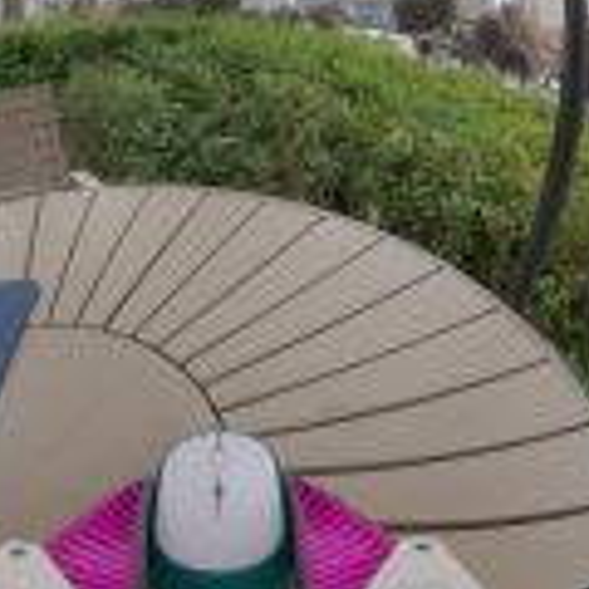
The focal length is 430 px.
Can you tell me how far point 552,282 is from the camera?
47.66 inches

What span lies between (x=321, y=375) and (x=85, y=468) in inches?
5.96

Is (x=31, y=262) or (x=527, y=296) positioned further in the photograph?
(x=527, y=296)

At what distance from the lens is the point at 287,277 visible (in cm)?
35.8

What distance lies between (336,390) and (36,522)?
186mm

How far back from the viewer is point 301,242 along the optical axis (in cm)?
41.1

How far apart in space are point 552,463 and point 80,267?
0.393 metres

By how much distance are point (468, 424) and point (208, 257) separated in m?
0.249

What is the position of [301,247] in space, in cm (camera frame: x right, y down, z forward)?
(0.8, -4.4, 40.2)

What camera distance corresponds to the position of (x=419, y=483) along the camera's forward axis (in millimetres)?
209

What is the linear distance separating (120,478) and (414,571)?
0.157m

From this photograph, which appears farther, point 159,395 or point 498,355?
point 498,355

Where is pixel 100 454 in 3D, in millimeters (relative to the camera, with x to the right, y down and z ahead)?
(-99, 83, 196)

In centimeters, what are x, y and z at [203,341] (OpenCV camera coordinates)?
(-6.0, 3.1, 28.1)

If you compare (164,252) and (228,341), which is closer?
(228,341)

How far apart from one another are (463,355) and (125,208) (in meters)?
0.366

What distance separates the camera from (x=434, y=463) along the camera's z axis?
221 millimetres

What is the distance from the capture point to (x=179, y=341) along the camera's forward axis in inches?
10.94

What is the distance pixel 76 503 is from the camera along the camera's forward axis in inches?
6.69

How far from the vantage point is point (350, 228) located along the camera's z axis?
454mm

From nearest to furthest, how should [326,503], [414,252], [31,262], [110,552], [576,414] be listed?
[110,552], [326,503], [576,414], [31,262], [414,252]

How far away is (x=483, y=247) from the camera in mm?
1370

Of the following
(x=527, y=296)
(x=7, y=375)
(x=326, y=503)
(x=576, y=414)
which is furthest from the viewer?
(x=527, y=296)
